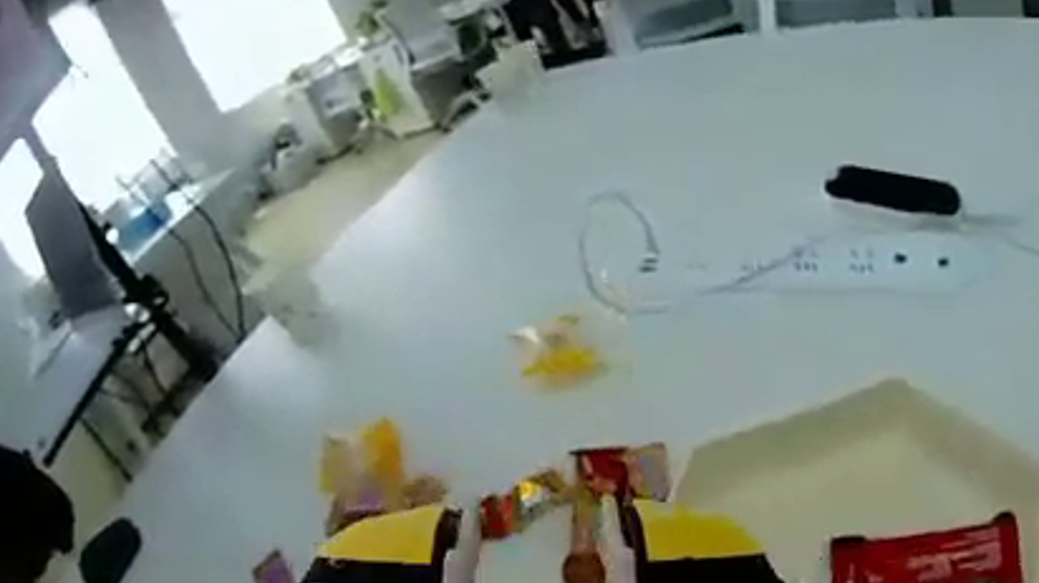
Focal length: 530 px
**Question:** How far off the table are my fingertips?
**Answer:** The drop is 15.2 cm.

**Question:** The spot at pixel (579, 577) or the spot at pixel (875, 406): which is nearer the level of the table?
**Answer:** The spot at pixel (579, 577) is lower.

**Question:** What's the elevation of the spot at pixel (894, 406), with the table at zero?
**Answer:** Its height is 2.3 cm.

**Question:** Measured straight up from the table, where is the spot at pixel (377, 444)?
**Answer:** Its height is 1.6 cm.

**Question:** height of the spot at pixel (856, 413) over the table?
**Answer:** It's 2.4 cm up.

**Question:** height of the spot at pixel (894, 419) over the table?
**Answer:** Its height is 1.8 cm.

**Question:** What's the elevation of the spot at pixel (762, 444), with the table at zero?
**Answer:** Its height is 2.4 cm.

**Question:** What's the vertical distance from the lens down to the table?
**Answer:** The camera is at 26.6 cm.

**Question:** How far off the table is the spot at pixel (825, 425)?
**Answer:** It's 2.3 cm up.

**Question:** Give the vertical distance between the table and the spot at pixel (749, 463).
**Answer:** Its height is 1.8 cm.

